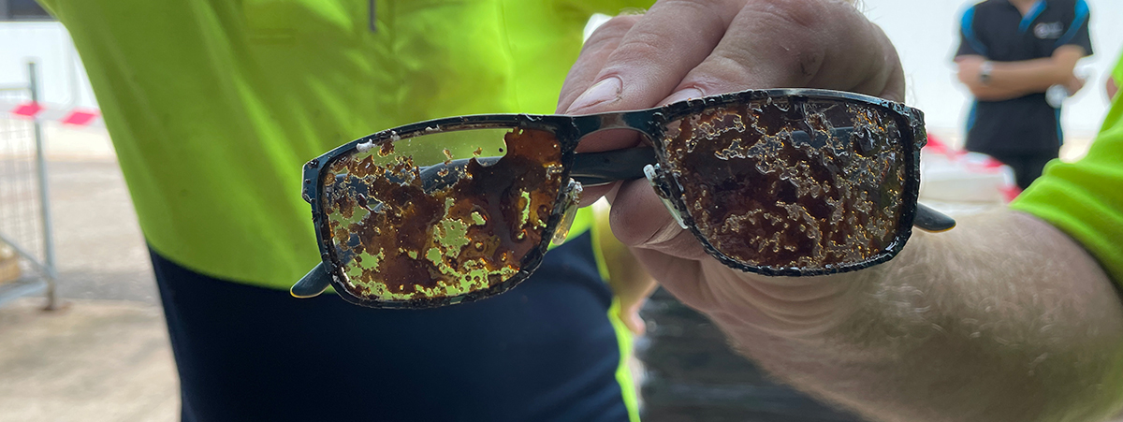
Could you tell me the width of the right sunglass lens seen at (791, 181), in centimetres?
5.2 centimetres
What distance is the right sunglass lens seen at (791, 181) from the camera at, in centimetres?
18.4 centimetres
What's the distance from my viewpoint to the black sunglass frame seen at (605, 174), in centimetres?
19.2 centimetres
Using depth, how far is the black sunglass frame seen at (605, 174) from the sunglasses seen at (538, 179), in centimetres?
1.6 centimetres
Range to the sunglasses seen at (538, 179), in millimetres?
194 millimetres
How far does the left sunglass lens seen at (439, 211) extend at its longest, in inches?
2.2 inches
